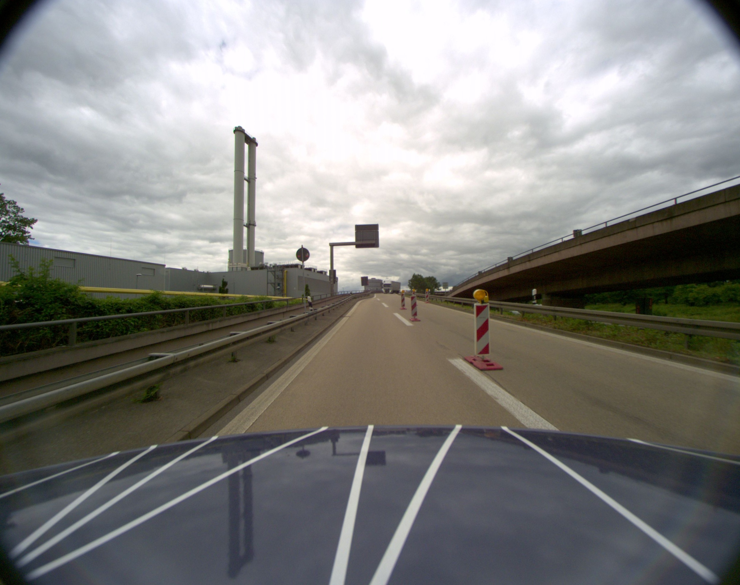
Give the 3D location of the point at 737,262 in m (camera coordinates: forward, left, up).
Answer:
(12.65, -17.79, 1.58)

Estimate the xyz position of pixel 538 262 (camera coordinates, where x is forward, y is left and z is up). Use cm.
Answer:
(2003, -1288, 256)

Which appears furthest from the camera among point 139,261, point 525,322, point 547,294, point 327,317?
point 139,261

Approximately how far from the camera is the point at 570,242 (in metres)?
17.0

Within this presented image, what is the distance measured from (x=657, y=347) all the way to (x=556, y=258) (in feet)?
47.7

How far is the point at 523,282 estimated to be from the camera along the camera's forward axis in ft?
89.4

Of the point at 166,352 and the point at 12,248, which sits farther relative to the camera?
the point at 12,248

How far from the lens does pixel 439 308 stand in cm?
2117

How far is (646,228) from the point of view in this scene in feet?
42.3

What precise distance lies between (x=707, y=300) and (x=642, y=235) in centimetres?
5674

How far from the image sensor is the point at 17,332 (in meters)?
5.54

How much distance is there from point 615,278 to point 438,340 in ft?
58.3

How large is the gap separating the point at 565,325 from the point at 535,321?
1.35 m

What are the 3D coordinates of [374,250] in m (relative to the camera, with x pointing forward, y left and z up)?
(31.70, -0.35, 5.48)

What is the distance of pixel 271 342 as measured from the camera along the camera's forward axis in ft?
24.1

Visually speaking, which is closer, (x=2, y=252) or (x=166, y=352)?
(x=166, y=352)

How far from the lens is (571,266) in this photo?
763 inches

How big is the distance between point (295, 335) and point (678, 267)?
21.2 m

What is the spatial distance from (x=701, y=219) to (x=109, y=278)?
2376 inches

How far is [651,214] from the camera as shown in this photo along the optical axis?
41.5 feet

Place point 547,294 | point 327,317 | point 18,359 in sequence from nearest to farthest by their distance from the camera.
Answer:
point 18,359, point 327,317, point 547,294

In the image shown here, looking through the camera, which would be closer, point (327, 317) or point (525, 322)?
point (525, 322)

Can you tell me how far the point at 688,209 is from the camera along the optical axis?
11323mm
